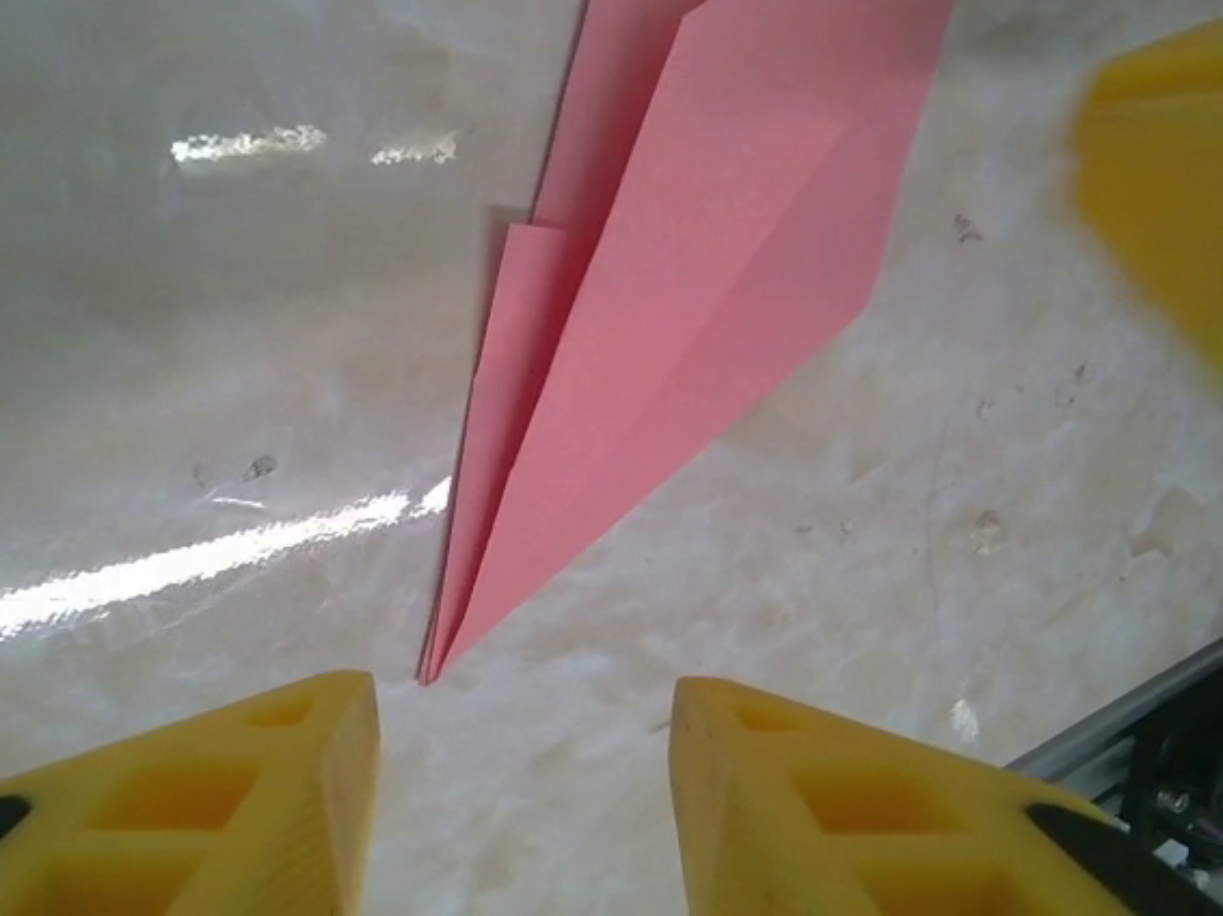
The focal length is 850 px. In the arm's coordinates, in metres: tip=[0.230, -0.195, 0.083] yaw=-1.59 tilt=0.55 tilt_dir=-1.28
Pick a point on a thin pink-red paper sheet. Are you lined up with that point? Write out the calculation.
Thin pink-red paper sheet: pixel (699, 247)
Going straight down, the gripper lands at: (325, 493)
Offset right in the image ≈ 0.080 m
Offset up in the image ≈ 0.040 m
Image right, in the arm's axes = (cos(yaw), sin(yaw)) = (cos(-1.59), sin(-1.59)) = (-0.019, -1.000)
Image up, in the arm's axes = (-sin(yaw), cos(yaw)) = (1.000, -0.019)
Move = offset right × image right + offset up × image up = 0.080 × (-0.019, -1.000) + 0.040 × (1.000, -0.019) = (0.038, -0.081) m
New position = tip + move = (0.230, -0.195) + (0.038, -0.081) = (0.268, -0.276) m
Length of the move = √(0.038² + (-0.081)²) = 0.089 m
Lined up (within 0.02 m)? 0.089 ≥ 0.02, so no
